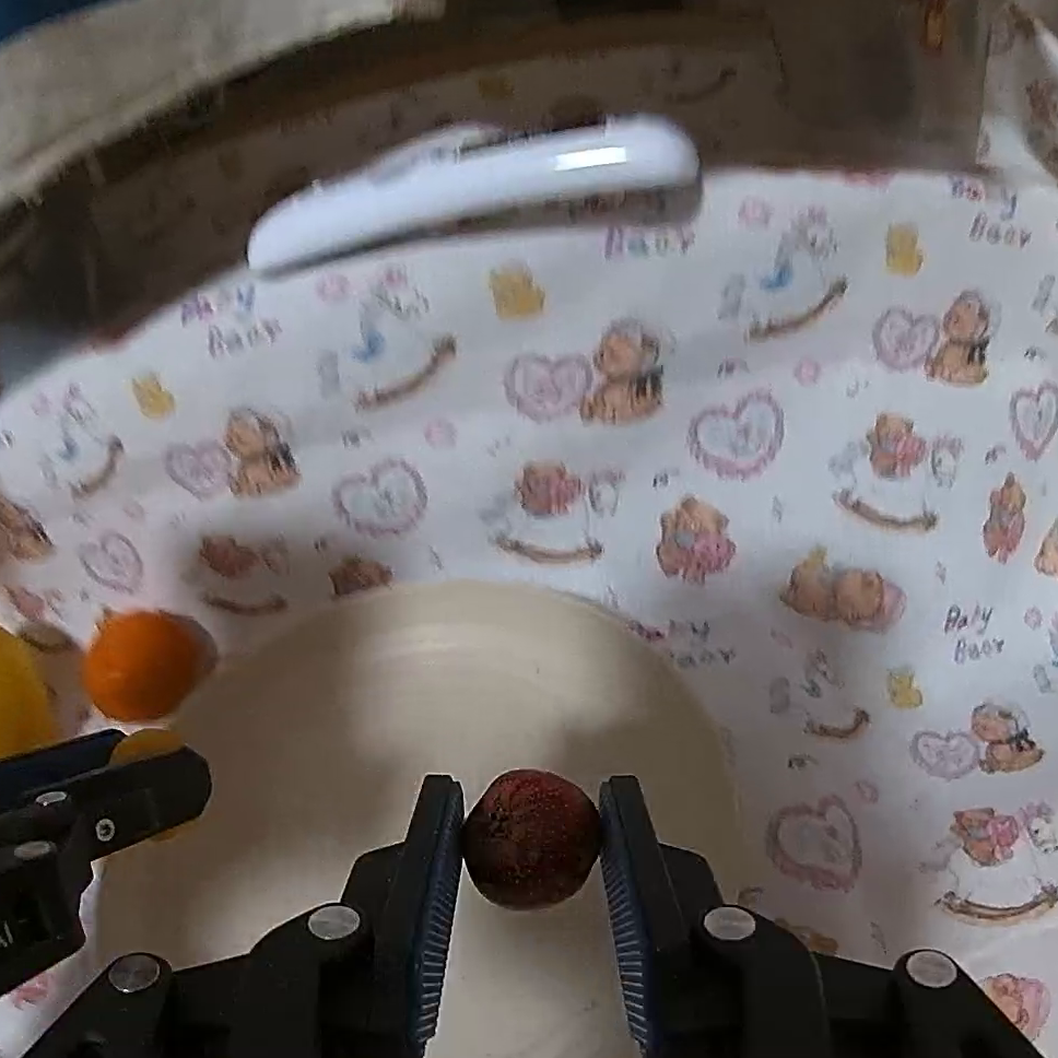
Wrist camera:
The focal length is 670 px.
**Would the camera flash's light be weaker by the time it reached the dark red round fruit @ (531, 842) than at the white remote?**
no

**Using top-left origin pixel coordinates, which of the white remote or the dark red round fruit @ (531, 842) has the maximum vertical coordinate?**
the dark red round fruit

**In a Cartesian frame with y pointing up over the image, would subtracting the y of the dark red round fruit @ (531, 842) from the y of the white remote give a positive or negative number?**
positive

**If two balls were rolled at equal speed straight from the camera, one to the dark red round fruit @ (531, 842) and one to the white remote, which object would be hit later, the dark red round fruit @ (531, 842) or the white remote?**
the white remote

